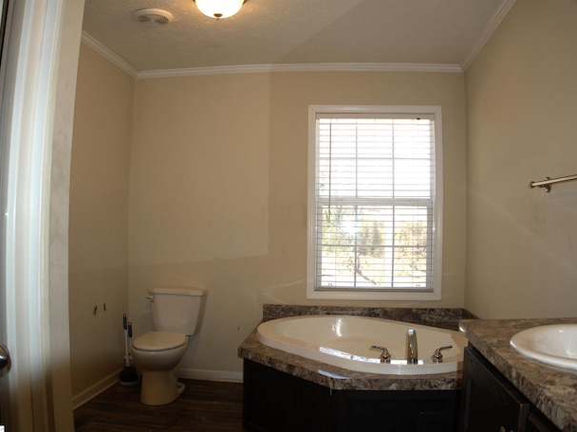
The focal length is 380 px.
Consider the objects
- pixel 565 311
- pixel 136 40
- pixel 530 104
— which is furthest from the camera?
pixel 136 40

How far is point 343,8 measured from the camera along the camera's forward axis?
2.19m

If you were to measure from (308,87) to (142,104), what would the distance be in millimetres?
1386

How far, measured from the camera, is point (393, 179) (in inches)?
117

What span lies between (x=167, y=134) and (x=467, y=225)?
2474 mm

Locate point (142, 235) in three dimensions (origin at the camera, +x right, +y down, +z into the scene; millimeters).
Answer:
(-1199, 160, 3149)

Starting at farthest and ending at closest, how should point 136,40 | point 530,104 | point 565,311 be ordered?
1. point 136,40
2. point 530,104
3. point 565,311

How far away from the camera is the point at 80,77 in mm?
2556

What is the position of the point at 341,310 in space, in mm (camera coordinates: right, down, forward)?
(404, 724, 2931)

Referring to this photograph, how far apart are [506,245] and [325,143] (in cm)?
147

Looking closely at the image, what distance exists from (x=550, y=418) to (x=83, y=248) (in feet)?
8.78

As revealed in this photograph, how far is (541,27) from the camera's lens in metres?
1.83

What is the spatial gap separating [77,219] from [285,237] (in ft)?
4.81

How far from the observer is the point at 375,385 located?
1792mm

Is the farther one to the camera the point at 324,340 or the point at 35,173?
the point at 324,340

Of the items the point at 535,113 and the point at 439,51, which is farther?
the point at 439,51

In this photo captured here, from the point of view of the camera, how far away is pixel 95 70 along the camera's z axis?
2710mm

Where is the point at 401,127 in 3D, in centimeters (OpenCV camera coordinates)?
(89, -69, 299)

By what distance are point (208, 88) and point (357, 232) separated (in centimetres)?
167

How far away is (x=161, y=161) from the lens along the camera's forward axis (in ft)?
10.3

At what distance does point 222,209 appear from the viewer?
10.1 feet

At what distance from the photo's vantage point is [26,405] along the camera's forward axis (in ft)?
2.80

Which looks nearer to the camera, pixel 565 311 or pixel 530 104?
pixel 565 311
